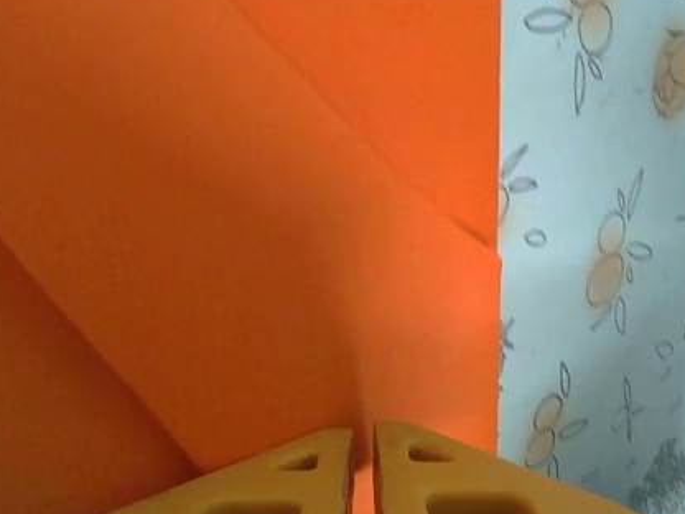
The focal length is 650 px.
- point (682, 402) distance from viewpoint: 0.176 m
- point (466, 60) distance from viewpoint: 0.090 m
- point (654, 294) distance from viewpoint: 0.148 m
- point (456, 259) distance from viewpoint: 0.100 m
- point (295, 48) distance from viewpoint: 0.074 m
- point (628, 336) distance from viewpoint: 0.145 m
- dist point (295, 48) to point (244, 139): 0.012 m
